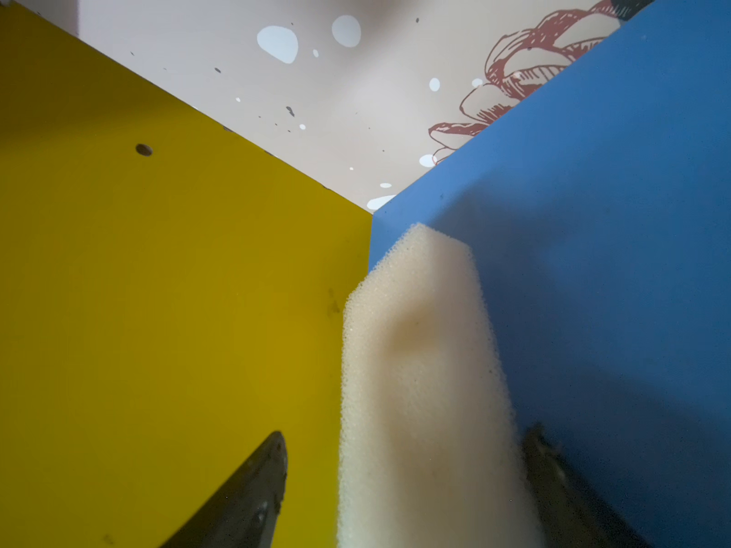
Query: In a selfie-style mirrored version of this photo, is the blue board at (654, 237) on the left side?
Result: Yes
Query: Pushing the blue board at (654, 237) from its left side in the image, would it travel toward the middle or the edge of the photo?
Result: The edge
